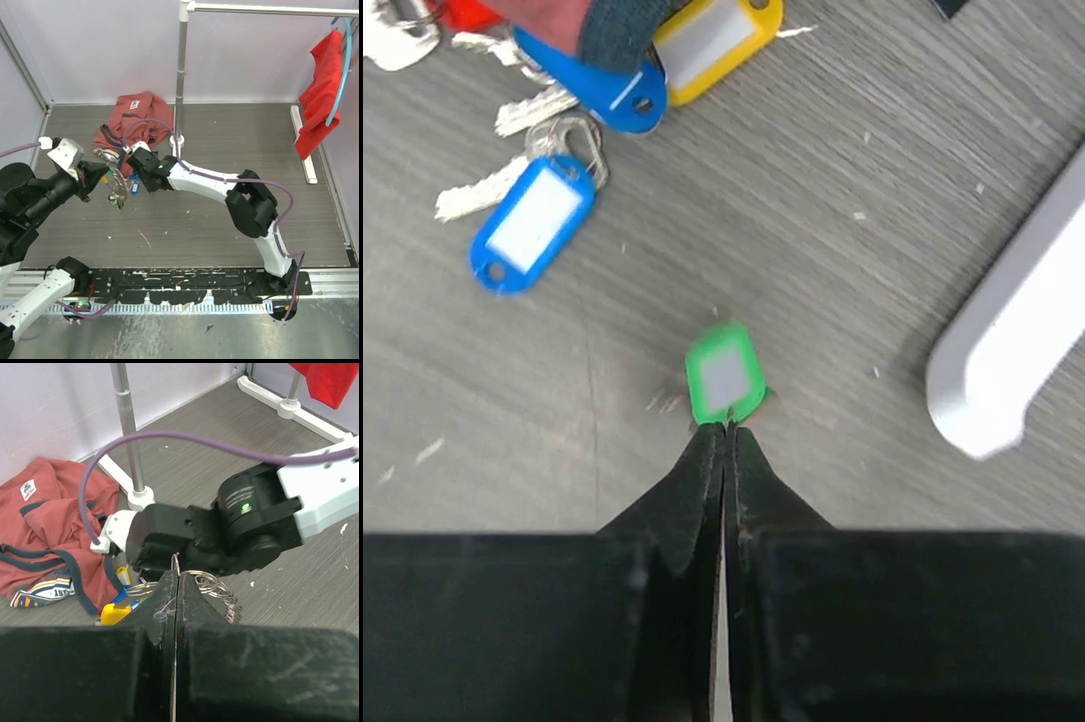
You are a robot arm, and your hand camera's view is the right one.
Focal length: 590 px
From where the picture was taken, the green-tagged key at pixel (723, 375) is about 0.171 meters away.
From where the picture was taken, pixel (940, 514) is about 0.223 meters away.
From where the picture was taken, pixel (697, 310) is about 0.196 meters away.
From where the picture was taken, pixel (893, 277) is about 0.200 meters away.
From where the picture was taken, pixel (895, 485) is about 0.218 meters away.
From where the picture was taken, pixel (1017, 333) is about 0.184 meters away.
